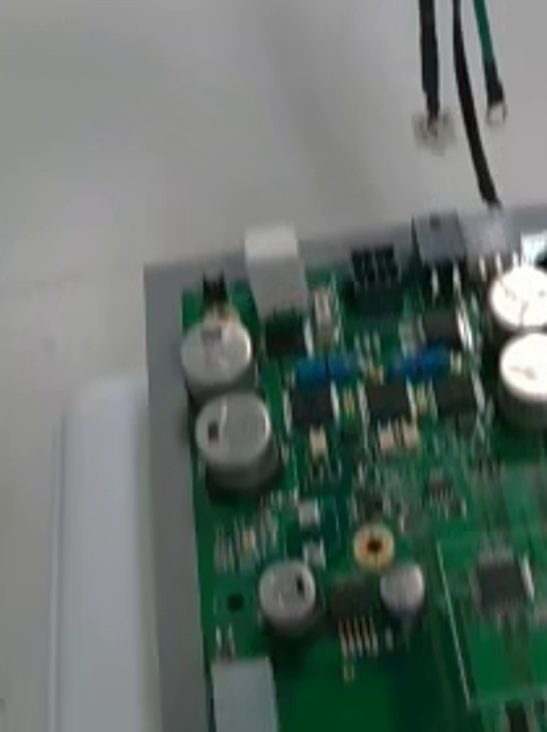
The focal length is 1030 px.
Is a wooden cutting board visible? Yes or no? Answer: no
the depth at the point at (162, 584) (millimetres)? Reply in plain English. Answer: The camera depth at the point at (162, 584) is 236 millimetres.
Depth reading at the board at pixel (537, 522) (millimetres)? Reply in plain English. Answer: From the look of it, the board at pixel (537, 522) is 229 millimetres from the camera.
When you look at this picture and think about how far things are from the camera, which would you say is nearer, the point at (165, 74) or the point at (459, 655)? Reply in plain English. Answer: Out of the point at (165, 74) and the point at (459, 655), closest to the camera is the point at (459, 655).
